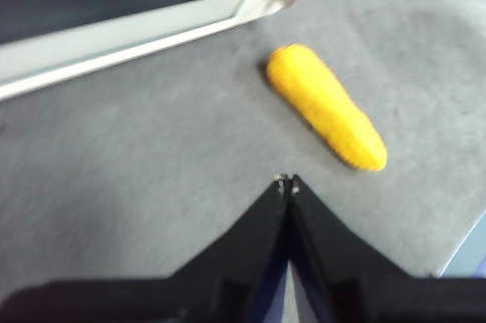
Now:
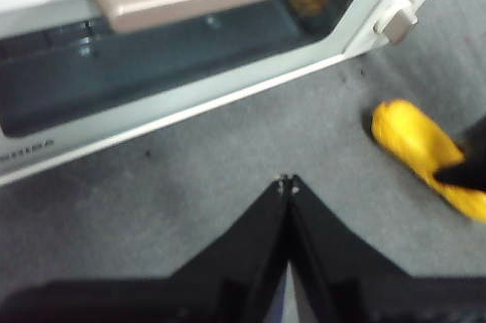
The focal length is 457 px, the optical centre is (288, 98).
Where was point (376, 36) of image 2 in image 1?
[266, 0]
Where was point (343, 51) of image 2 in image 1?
[233, 15]
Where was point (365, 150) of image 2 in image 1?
[261, 119]
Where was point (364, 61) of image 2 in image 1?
[254, 32]
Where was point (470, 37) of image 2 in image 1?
[354, 13]
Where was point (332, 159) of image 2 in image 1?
[227, 129]
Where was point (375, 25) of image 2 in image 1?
out of view
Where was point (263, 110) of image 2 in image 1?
[147, 79]
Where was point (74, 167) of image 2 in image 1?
out of view
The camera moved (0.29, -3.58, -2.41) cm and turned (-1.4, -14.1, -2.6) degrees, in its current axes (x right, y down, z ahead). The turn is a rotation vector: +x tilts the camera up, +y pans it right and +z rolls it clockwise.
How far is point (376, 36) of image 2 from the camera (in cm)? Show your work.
Match in image 1: (266, 0)
Lens distortion: small
With the camera's turn undone = (266, 0) rotated by (1.4, 14.1, 2.6) degrees = (385, -12)
Disparity in y = -12 - 36 = -48 px
Pixels from centre = -12 - 98 = -110 px
Depth = (focal length * move down - pixels from centre * move ahead) / disparity = (457 * (-3.58) - (-110) * (-2.41)) / (-48) = (-1636.06 - 265.1) / (-48) = -1901.16 / (-48) = 39.6 cm
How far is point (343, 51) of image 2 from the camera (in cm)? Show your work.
Match in image 1: (233, 15)
Lens distortion: small
With the camera's turn undone = (233, 15) rotated by (1.4, 14.1, 2.6) degrees = (350, 3)
Disparity in y = 3 - 51 = -48 px
Pixels from centre = 3 - 98 = -95 px
Depth = (focal length * move down - pixels from centre * move ahead) / disparity = (457 * (-3.58) - (-95) * (-2.41)) / (-48) = (-1636.06 - 228.95) / (-48) = -1865.01 / (-48) = 38.9 cm
